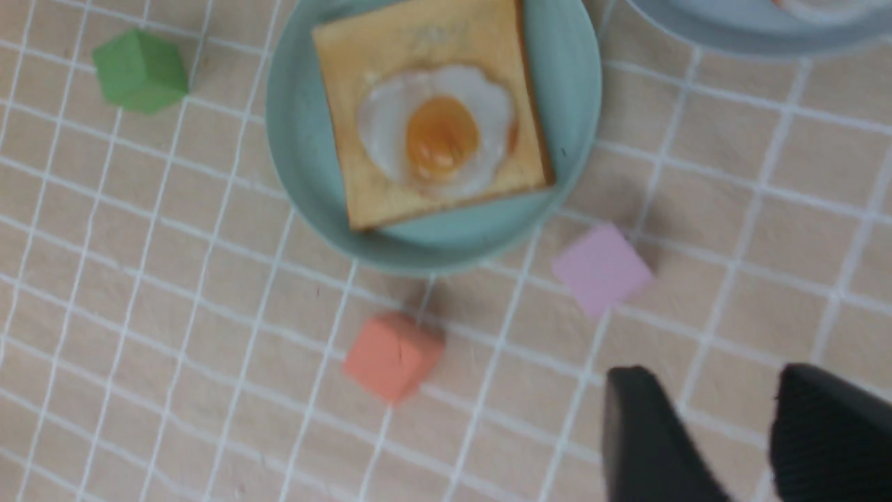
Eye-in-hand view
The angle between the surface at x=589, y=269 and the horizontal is 1°.
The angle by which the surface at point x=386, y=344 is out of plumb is 88°.
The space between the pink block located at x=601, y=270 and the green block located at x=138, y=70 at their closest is 25.5 centimetres.
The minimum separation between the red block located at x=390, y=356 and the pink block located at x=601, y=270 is 7.7 centimetres.
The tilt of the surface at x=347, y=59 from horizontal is 1°.
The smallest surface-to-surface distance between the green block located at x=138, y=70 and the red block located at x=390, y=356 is 19.1 centimetres.
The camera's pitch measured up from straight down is 19°.
